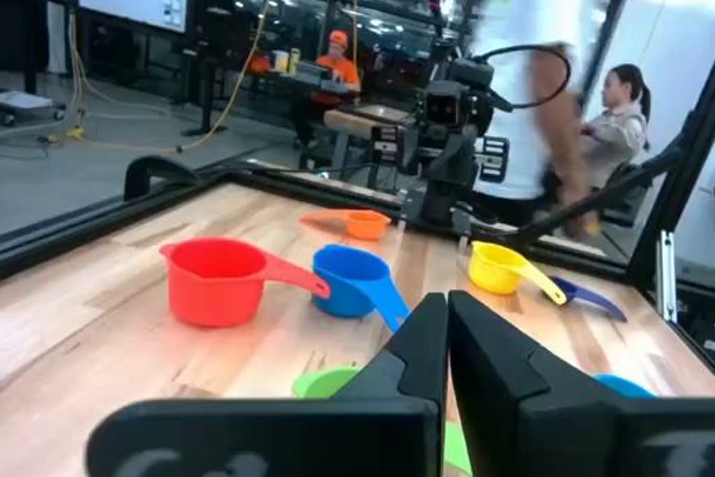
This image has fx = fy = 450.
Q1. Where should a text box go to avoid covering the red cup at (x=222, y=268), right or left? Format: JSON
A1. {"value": "right"}

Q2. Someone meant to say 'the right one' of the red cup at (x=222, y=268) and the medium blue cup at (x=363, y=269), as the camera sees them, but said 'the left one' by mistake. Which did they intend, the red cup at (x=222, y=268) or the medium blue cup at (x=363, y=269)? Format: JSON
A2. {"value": "the medium blue cup"}

